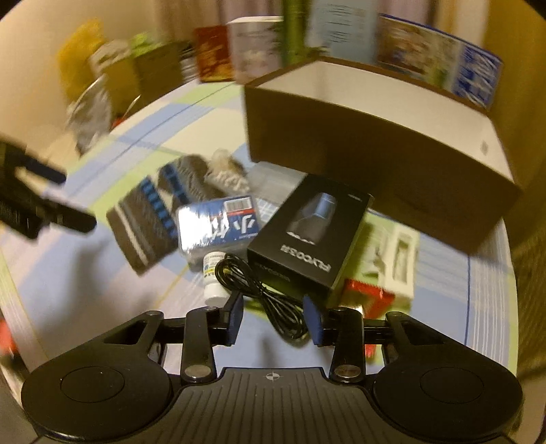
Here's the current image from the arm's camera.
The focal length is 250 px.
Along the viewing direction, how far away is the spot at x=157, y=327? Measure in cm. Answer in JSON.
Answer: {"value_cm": 7.8}
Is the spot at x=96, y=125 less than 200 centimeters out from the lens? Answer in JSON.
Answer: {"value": true}
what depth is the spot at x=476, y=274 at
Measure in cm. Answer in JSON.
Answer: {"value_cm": 23.4}
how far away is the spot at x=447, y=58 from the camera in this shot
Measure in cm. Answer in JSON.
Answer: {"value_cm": 33.2}
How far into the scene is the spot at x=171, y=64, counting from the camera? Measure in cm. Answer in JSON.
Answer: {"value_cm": 111.0}
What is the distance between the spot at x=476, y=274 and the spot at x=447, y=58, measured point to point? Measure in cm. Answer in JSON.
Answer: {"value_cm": 43.8}
